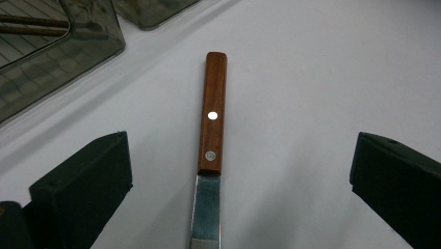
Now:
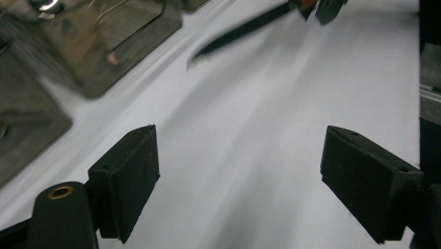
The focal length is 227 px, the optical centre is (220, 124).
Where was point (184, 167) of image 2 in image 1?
[236, 103]
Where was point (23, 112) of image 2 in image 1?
[87, 15]
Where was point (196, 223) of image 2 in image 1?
[246, 155]
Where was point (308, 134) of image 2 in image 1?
[369, 94]
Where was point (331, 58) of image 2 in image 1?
[397, 29]
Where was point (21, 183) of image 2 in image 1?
[72, 91]
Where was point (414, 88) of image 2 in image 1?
out of view
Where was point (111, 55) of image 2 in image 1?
out of view
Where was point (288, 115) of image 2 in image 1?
[348, 74]
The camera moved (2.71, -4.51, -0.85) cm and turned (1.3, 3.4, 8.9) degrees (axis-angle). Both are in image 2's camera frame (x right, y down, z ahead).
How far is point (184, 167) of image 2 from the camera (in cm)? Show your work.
In image 1: (236, 103)
Lens distortion: small
With the camera's turn undone = (236, 103) rotated by (-1.3, -3.4, -8.9) degrees = (220, 107)
Parallax in y = 107 - 167 = -60 px
Pixels from centre = 107 - 124 = -17 px
Depth = (focal length × move down - pixels from centre × move ahead) / parallax = (227 × (-4.51) - (-17) × (-0.85)) / (-60) = (-1023.77 - 14.45) / (-60) = -1038.22 / (-60) = 17.3 cm
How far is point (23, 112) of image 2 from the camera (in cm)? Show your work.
In image 1: (87, 15)
Lens distortion: small
With the camera's turn undone = (87, 15) rotated by (-1.3, -3.4, -8.9) degrees = (54, 41)
Parallax in y = 41 - 112 = -71 px
Pixels from centre = 41 - 124 = -83 px
Depth = (focal length × move down - pixels from centre × move ahead) / parallax = (227 × (-4.51) - (-83) × (-0.85)) / (-71) = (-1023.77 - 70.55) / (-71) = -1094.32 / (-71) = 15.4 cm
